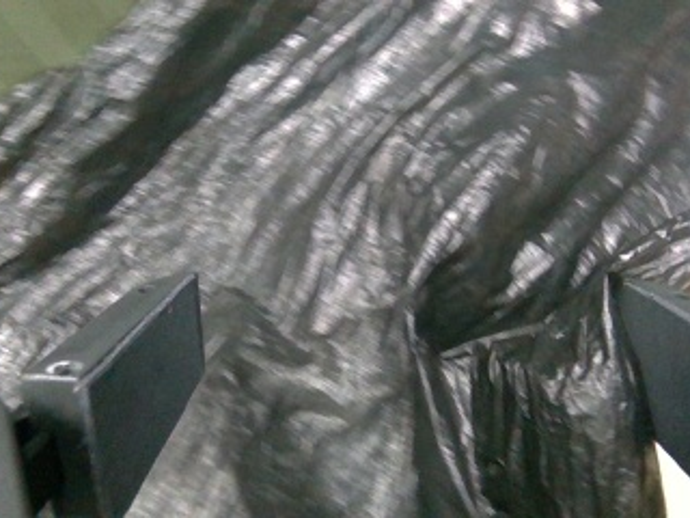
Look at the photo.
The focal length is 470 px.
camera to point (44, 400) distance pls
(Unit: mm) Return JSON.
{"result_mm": 60}
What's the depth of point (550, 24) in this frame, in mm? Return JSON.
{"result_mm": 157}
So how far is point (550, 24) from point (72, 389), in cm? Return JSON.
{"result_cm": 17.3}
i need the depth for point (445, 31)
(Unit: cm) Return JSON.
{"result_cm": 16.6}
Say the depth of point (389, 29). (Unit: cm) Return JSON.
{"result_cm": 16.9}
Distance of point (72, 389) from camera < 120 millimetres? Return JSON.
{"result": true}
